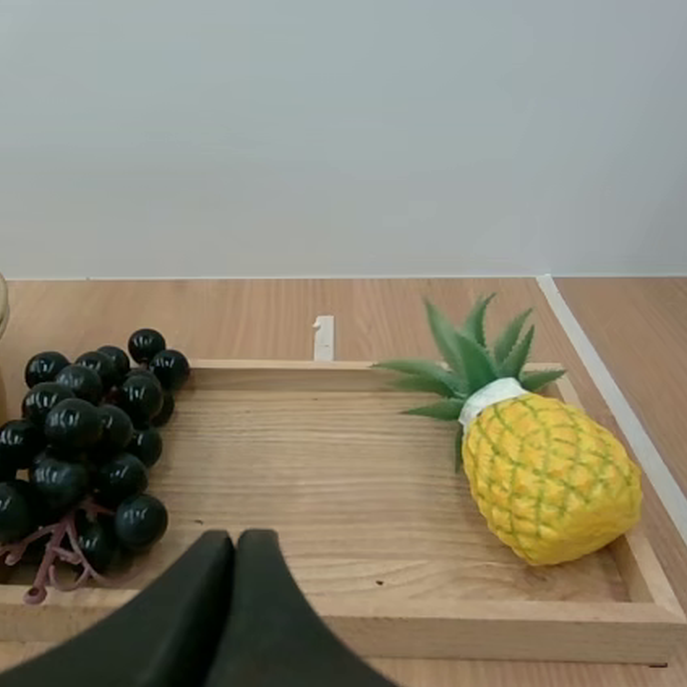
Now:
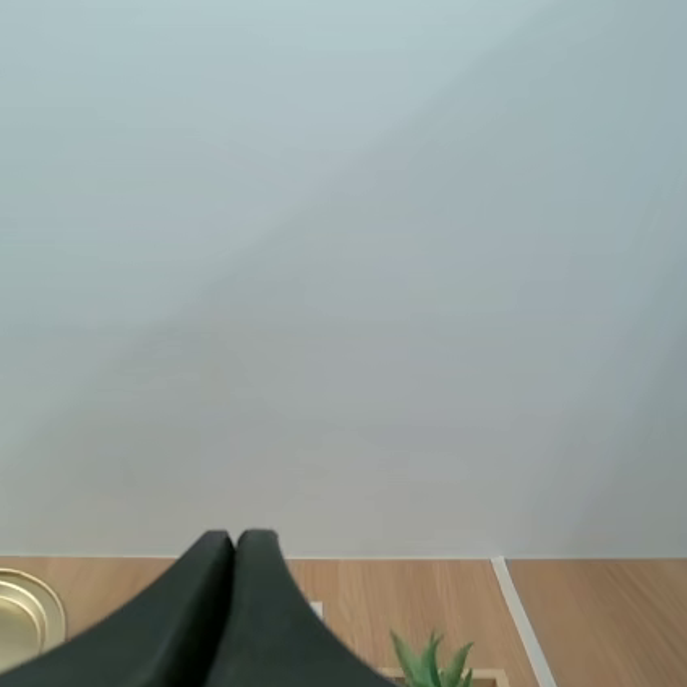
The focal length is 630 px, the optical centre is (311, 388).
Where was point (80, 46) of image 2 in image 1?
out of view
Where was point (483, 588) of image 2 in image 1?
[527, 303]
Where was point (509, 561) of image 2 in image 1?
[558, 279]
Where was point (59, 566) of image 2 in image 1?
[20, 289]
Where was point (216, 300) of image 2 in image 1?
out of view
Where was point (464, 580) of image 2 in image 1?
[503, 296]
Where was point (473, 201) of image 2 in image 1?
out of view
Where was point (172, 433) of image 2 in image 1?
[141, 104]
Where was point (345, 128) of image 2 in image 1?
out of view
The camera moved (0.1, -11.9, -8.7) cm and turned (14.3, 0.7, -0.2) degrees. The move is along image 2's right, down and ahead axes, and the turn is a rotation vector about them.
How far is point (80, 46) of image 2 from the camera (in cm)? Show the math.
Match in image 1: out of view, so can't triangulate
Depth ~ 41.6 cm
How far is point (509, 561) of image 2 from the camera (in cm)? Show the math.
Match in image 1: (558, 279)
Lens distortion: small
With the camera's turn undone = (558, 279) rotated by (-14.3, -0.7, 0.2) degrees = (546, 438)
Parallax in y = 438 - 561 = -123 px
Pixels from centre = 438 - 388 = 50 px
Depth = (focal length * move down - pixels from centre * move ahead) / parallax = (630 * (-11.9) - 50 * (-8.7)) / (-123) = (-7497 - (-435)) / (-123) = -7062 / (-123) = 57.4 cm
